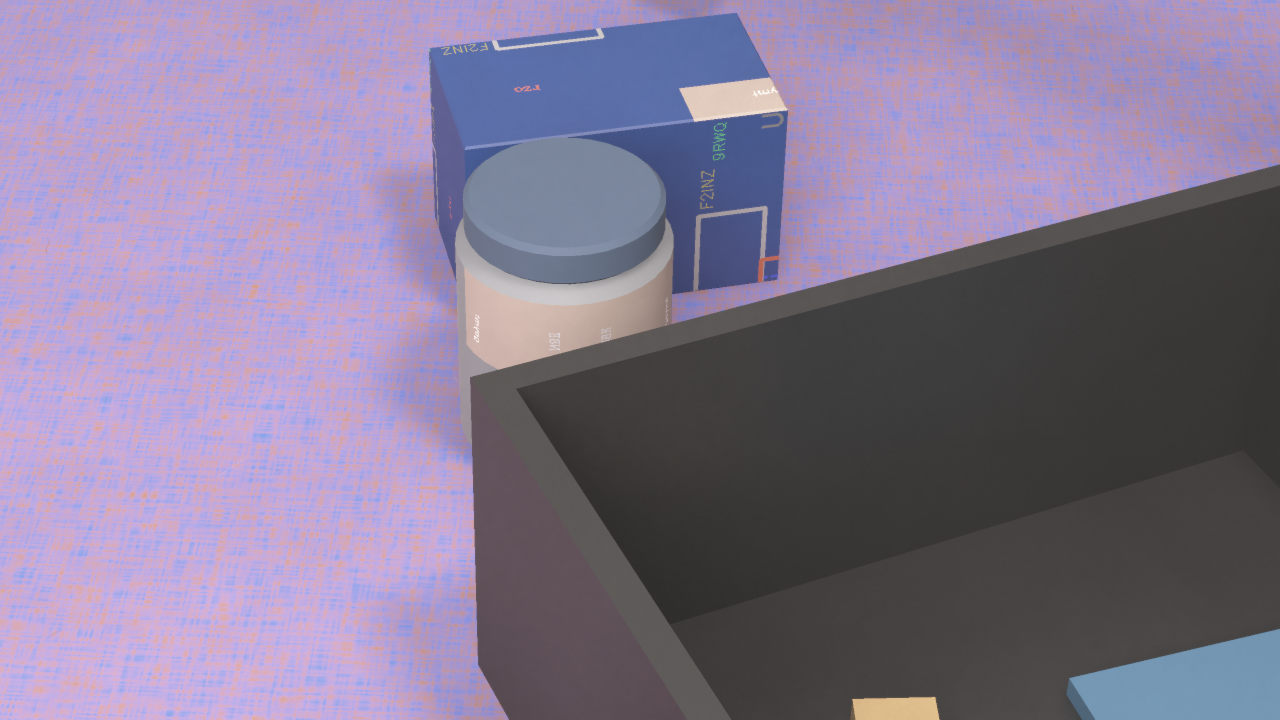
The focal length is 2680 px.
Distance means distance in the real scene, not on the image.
- What distance separates pixel 829,407 from pixel 953,392?
- 4.7 cm
- What distance separates pixel 1115,192 from pixel 290,151?
- 33.8 cm
- What distance separates pixel 551,172 from pixel 950,592?
- 19.5 cm
- Check which of pixel 290,151 and pixel 551,172 is farther from the camera.
- pixel 290,151
- Can you tell me whether pixel 950,592 or pixel 1115,192 is closer to the camera?
- pixel 950,592
- Pixel 829,407: more than 60 cm from the lens or not?
- yes
- What's the range from the camera to pixel 946,591?
- 89.7 cm
